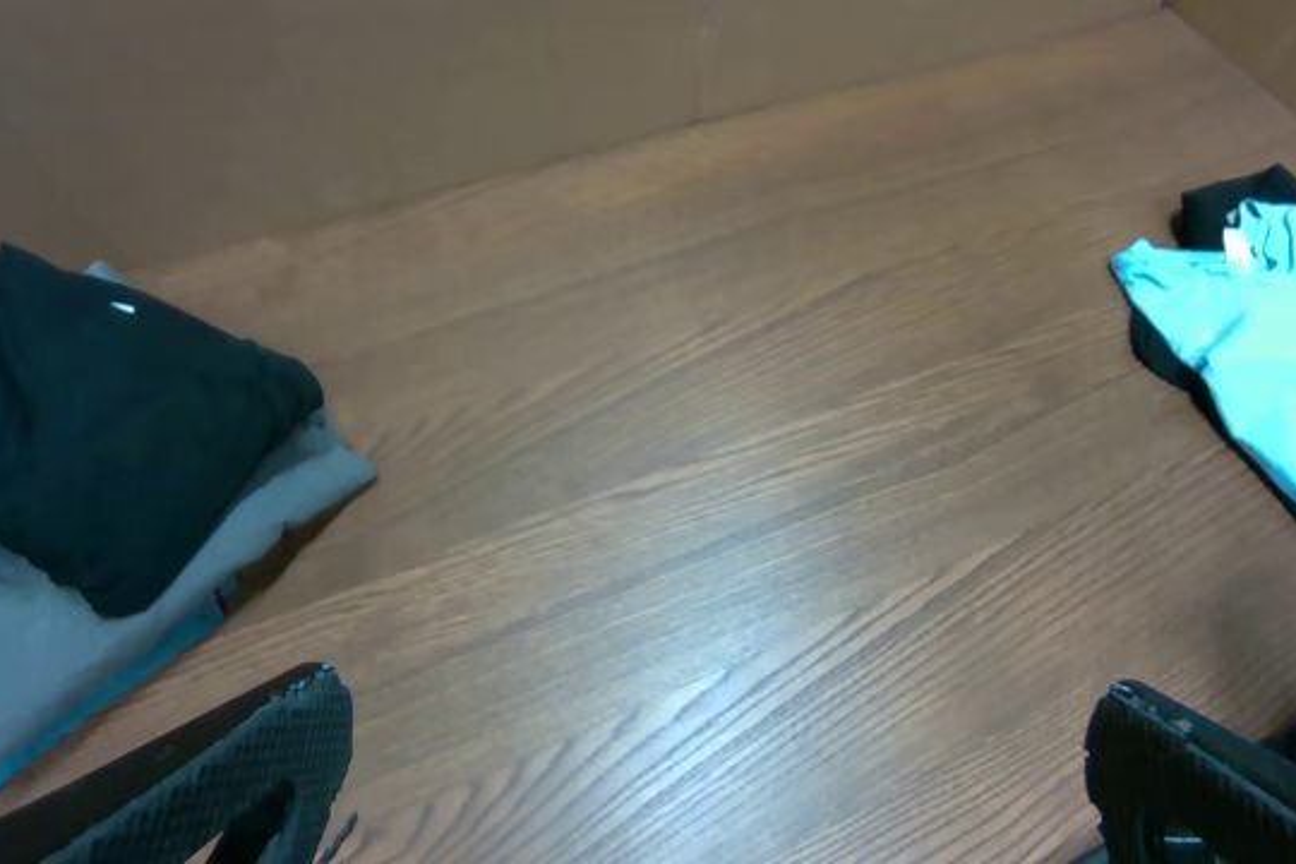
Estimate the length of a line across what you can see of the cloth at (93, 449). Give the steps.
True size ≈ 18.5 cm
Edges: (32, 563), (170, 307)
Size in the image = sqrt((170 - 32)^2 + (563 - 307)^2) = 291 px
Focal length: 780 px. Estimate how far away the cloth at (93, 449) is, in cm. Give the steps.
Distance from the camera = focal length * true size / size in the image = 780 * 18.5 / 291 = 49.6 cm
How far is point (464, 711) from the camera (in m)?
0.526
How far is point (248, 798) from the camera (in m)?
0.076
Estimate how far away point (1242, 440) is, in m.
0.663
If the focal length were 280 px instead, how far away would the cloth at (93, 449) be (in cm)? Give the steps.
Distance from the camera = focal length * true size / size in the image = 280 * 18.5 / 291 = 17.8 cm
